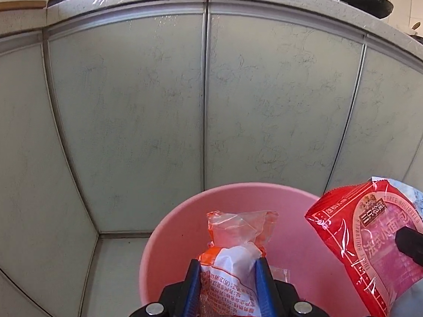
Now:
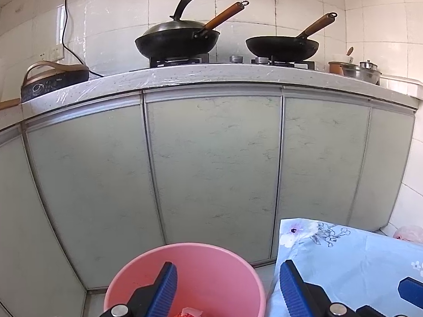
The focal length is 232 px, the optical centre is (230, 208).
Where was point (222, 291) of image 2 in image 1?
[298, 257]
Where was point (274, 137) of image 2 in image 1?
[348, 86]
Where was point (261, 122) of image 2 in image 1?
[338, 66]
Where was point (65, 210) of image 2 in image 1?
[84, 135]
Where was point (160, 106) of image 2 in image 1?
[227, 20]
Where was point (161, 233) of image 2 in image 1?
[201, 173]
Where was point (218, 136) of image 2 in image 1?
[289, 69]
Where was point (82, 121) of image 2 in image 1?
[122, 27]
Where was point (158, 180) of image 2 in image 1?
[208, 107]
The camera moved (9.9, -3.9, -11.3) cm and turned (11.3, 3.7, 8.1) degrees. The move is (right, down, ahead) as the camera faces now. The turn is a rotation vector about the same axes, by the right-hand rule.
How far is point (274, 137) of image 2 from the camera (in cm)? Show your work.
Match in image 1: (348, 86)
Lens distortion: too large to triangulate
Depth ≈ 66.9 cm
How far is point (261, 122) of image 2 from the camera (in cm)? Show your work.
Match in image 1: (338, 66)
Lens distortion: too large to triangulate
Depth ≈ 63.6 cm
